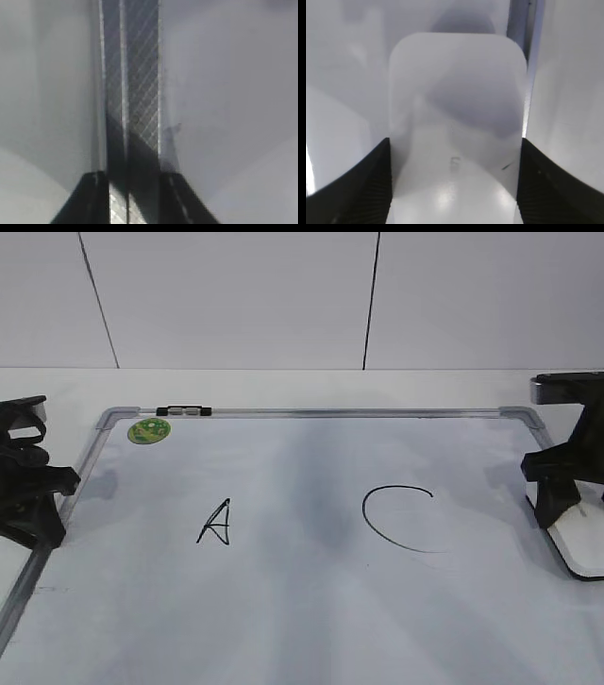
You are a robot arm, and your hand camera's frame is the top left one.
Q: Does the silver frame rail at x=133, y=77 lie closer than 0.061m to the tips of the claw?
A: yes
